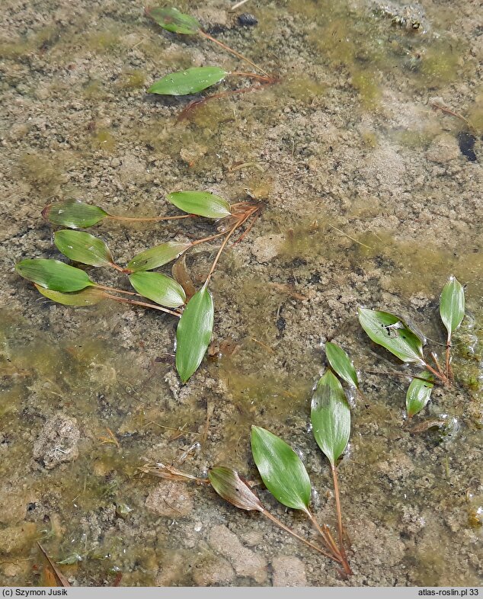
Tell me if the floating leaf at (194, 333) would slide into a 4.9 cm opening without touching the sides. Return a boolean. true
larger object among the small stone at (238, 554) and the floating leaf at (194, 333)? the floating leaf
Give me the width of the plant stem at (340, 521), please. 0.3 cm
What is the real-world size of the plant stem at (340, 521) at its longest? 6.6 cm
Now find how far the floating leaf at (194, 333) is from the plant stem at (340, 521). 15.4 cm
